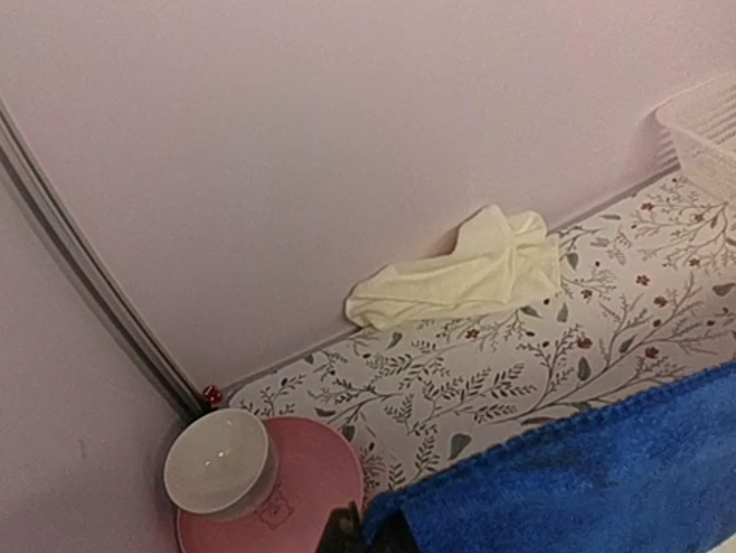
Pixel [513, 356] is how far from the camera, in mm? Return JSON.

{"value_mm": 548}

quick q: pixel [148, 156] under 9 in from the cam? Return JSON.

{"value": false}

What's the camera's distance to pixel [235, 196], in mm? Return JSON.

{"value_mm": 528}

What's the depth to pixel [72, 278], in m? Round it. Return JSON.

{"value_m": 0.49}

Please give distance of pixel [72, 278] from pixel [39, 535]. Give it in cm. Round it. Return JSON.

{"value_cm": 28}

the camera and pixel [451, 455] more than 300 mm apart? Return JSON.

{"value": true}

